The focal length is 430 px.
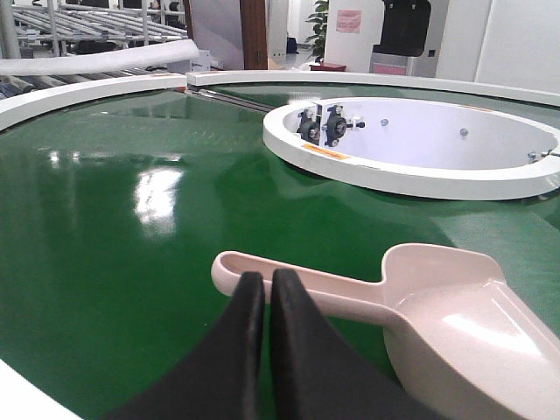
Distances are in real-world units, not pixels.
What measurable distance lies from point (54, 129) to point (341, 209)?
0.615 m

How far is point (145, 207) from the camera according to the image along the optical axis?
55.7 centimetres

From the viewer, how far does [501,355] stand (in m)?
0.333

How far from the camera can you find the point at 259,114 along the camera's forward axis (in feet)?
3.560

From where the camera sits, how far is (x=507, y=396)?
29.7cm

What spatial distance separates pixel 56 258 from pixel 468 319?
0.391m

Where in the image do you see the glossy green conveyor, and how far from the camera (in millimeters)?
[132,263], 435 millimeters

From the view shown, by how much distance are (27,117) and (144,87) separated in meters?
0.413

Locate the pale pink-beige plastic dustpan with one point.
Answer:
(455,325)

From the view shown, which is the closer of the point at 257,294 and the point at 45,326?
the point at 257,294

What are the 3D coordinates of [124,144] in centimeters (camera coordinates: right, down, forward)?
(-26.0, -8.4, 79.8)

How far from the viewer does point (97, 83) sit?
45.37 inches

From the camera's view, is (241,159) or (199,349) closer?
(199,349)

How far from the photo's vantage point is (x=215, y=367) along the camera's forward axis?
76 millimetres

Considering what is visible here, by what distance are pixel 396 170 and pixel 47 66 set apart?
57.60 inches

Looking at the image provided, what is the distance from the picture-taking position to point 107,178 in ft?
2.103

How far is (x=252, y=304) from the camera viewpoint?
0.102 meters

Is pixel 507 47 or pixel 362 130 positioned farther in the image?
pixel 507 47

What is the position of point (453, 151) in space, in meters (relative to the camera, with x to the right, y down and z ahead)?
(0.477, -0.098, 1.107)
